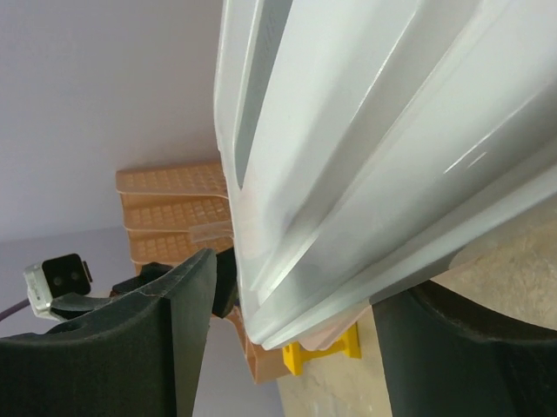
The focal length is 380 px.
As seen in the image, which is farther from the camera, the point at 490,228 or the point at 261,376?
the point at 261,376

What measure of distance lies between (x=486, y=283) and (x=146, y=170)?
2.070 feet

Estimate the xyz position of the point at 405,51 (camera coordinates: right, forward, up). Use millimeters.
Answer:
(37, 109, 46)

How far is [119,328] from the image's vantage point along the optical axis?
0.235 feet

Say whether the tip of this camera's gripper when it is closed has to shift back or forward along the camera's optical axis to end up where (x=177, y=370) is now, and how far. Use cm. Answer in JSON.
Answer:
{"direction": "back", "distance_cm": 4.8}

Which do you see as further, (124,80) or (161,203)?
(161,203)

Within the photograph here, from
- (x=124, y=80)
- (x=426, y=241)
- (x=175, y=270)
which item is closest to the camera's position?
(x=426, y=241)

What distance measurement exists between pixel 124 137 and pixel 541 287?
61.5 centimetres

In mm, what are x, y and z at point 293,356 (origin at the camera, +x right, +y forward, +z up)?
(19, 457, -181)

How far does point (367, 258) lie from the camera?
0.112 meters

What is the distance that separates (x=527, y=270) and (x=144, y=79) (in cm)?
50.4

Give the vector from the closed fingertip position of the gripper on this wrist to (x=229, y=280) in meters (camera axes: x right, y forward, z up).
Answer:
(-0.051, 0.207, -0.050)

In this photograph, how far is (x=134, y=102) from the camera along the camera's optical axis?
57.0 centimetres

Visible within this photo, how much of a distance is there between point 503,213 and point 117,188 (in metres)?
0.697

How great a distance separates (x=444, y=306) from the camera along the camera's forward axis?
0.276 feet

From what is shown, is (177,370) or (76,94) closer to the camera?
(177,370)

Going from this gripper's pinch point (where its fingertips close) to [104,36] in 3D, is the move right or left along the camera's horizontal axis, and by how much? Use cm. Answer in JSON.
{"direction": "left", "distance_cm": 20.8}

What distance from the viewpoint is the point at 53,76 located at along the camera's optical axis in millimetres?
485

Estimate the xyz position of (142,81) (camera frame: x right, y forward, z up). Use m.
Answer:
(-0.188, 0.532, 0.176)

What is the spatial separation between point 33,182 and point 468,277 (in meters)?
0.732

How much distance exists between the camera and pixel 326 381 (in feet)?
1.988

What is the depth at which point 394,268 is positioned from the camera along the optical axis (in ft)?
0.337

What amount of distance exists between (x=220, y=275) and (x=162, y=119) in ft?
1.200

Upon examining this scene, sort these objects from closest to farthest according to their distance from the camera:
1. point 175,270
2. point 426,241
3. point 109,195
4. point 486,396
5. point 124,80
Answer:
point 486,396
point 426,241
point 175,270
point 124,80
point 109,195

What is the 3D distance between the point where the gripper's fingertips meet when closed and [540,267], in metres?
0.186

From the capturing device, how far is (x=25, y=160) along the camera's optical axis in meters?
0.636

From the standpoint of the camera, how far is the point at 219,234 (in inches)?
29.78
